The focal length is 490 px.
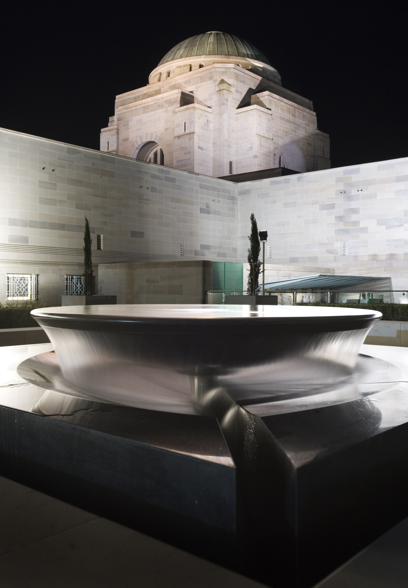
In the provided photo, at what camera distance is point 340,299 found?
1587cm

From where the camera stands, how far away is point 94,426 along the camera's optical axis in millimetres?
2555

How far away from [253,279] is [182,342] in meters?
16.9

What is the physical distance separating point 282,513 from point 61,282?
68.9ft

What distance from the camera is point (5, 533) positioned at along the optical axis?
6.97ft

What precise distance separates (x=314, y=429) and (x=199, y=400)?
35.1 inches

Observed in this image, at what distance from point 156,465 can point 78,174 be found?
865 inches

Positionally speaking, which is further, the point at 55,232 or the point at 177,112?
the point at 177,112

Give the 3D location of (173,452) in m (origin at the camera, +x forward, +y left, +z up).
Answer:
(2.28, 0.14, -0.73)

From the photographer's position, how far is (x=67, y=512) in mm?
2285

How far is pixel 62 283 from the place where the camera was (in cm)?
2220

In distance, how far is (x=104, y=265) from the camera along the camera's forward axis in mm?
22234

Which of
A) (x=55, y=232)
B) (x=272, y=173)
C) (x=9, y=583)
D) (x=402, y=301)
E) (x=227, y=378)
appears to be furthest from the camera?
(x=272, y=173)

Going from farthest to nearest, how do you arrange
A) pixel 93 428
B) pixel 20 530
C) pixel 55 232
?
pixel 55 232 > pixel 93 428 > pixel 20 530

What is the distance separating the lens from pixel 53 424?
2.68 m

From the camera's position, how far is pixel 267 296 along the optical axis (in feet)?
47.3

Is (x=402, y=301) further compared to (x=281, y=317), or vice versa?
(x=402, y=301)

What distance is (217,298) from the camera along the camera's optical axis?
16.3m

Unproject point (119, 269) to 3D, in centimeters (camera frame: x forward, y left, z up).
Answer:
(2142, 366, 104)

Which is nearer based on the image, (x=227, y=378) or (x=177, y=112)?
(x=227, y=378)

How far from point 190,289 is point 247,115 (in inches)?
732

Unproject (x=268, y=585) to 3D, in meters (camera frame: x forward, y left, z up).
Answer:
(2.05, -0.27, -1.21)

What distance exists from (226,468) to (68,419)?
98 cm
